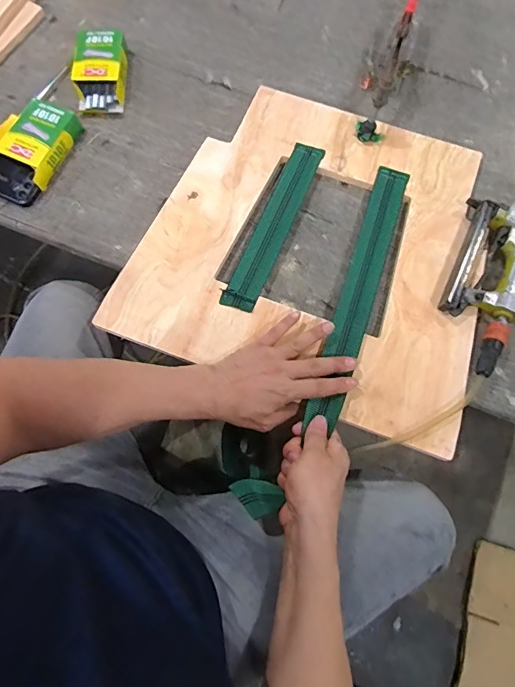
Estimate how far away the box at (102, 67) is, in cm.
71.9
